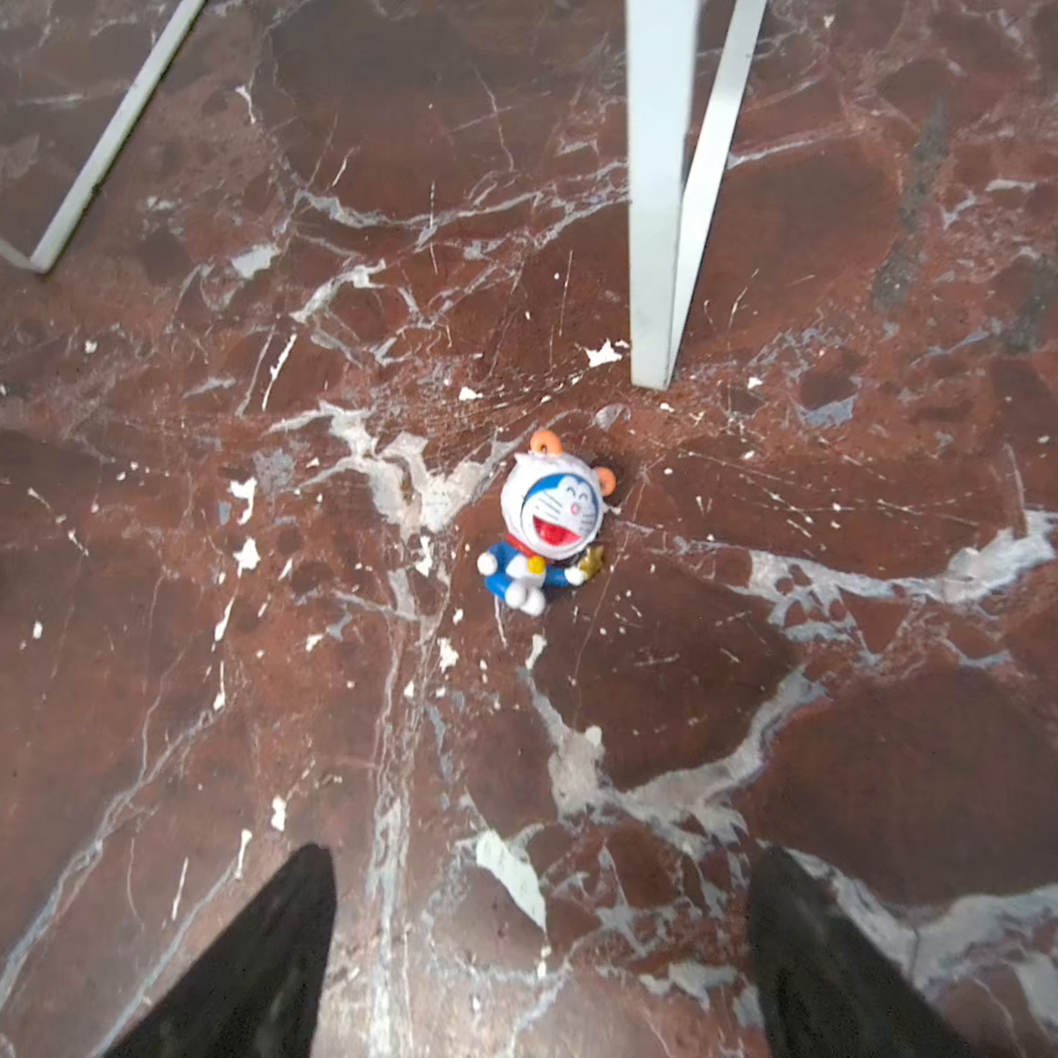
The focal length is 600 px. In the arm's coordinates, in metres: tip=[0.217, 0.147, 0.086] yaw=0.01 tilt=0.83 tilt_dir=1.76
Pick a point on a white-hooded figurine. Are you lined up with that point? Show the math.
White-hooded figurine: pixel (547, 523)
Where the gripper would land, going straight down: (582, 824)
Offset right in the image ≈ -0.004 m
Offset up in the image ≈ 0.075 m
Image right, in the arm's axes = (cos(yaw), sin(yaw)) = (cos(0.01), sin(0.01)) = (1.000, 0.010)
Image up, in the arm's axes = (-sin(yaw), cos(yaw)) = (-0.010, 1.000)
Move = offset right × image right + offset up × image up = -0.004 × (1.000, 0.010) + 0.075 × (-0.010, 1.000) = (-0.005, 0.075) m
Goal = tip + move = (0.217, 0.147) + (-0.005, 0.075) = (0.212, 0.222) m
Distance to move = √((-0.005)² + 0.075²) = 0.075 m
Lined up (within 0.02 m)? 0.075 ≥ 0.02, so no
